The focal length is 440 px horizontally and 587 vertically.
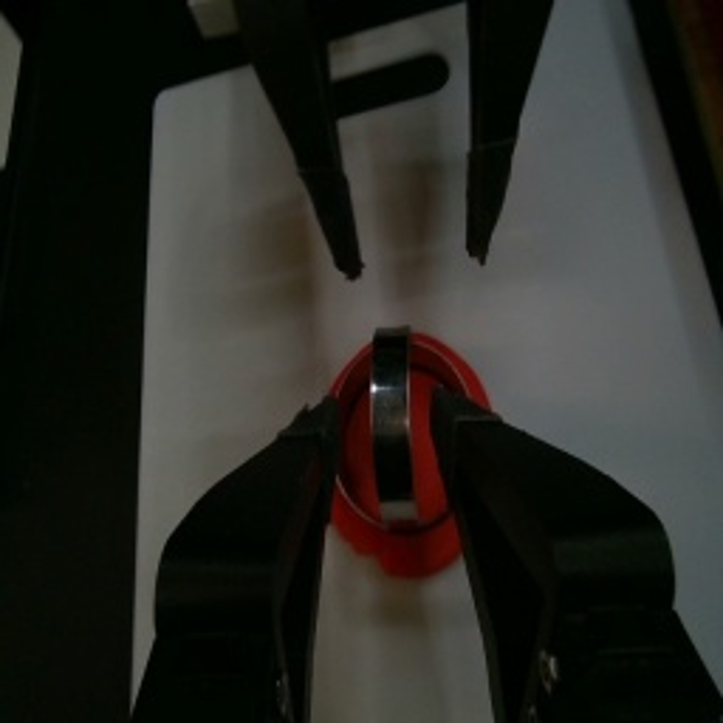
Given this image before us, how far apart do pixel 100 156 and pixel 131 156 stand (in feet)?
0.067

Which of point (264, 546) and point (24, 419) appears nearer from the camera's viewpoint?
point (264, 546)

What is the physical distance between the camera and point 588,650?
6.7cm

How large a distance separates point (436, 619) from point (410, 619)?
1.0 cm

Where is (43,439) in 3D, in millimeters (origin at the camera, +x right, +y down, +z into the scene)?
(-159, 29, 219)

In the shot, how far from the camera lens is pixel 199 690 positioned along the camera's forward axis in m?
0.065

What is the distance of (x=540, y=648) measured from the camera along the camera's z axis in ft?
0.254

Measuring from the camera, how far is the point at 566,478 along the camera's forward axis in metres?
0.086

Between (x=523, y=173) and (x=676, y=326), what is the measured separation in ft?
0.270

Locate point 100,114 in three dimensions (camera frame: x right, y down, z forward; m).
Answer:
(-0.155, -0.110, 0.260)

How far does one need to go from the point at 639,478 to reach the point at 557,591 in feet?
0.427

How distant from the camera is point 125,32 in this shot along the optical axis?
271 mm

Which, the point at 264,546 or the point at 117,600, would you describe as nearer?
the point at 264,546

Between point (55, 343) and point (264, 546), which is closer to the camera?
point (264, 546)

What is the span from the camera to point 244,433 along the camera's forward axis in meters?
0.203

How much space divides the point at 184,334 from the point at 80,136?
125mm

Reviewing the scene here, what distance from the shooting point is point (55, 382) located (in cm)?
22.6

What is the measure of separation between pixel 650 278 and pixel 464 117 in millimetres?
103

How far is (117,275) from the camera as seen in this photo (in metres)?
0.234

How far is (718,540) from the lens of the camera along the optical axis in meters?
0.165

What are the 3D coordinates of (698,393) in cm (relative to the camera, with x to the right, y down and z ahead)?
(13.6, 1.0, 17.7)
